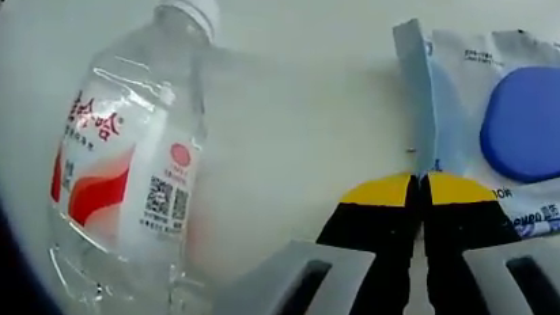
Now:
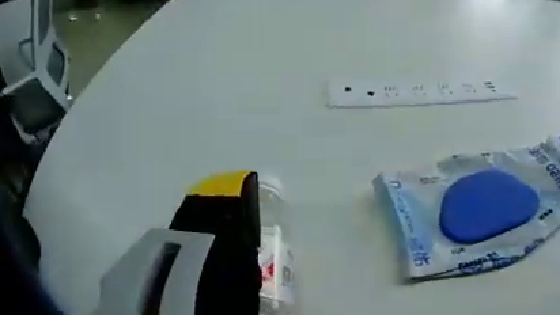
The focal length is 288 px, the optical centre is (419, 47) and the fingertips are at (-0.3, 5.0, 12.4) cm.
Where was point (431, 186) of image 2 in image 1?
[479, 68]
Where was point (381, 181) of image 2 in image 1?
[414, 32]
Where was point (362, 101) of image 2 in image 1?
out of view
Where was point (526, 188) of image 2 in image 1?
out of view
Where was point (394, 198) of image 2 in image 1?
[429, 68]
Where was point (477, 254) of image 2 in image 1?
[529, 205]
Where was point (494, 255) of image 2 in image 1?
[551, 212]
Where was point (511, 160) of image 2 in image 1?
out of view
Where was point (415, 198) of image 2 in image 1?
[450, 82]
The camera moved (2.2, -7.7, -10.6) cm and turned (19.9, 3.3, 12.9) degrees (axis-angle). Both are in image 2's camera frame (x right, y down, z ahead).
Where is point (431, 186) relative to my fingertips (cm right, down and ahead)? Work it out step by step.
In image 1: (479, 68)
Lens distortion: large, but it has little effect on this depth
With the camera's turn undone = (479, 68) rotated by (-19.9, -3.3, -12.9) degrees = (481, 160)
Parallax in x = 481 - 431 = 50 px
Pixels from centre = 481 - 419 = 62 px
Depth = (focal length * move right - pixels from centre * move ahead) / parallax = (288 * 2.2 - 62 * (-10.6)) / 50 = (633.6 - (-657.2)) / 50 = 1290.8 / 50 = 25.8 cm
Right of the camera ≈ 1.2 cm
Down from the camera ≈ 13.6 cm
Offset = (right, down, depth) - fingertips = (1.2, 13.6, 25.8) - (-0.3, 5.0, 12.4) = (1.5, 8.6, 13.4) cm
Would the fingertips close on that exact spot? no
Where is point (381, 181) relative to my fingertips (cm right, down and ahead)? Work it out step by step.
In image 1: (414, 32)
Lens distortion: too large to triangulate
Estimated depth ≈ 24.4 cm
Right of the camera ≈ -3.5 cm
Down from the camera ≈ 12.4 cm
Offset = (right, down, depth) - fingertips = (-3.5, 12.4, 24.4) - (-0.3, 5.0, 12.4) = (-3.2, 7.4, 12.0) cm
Would the fingertips close on that exact spot? no
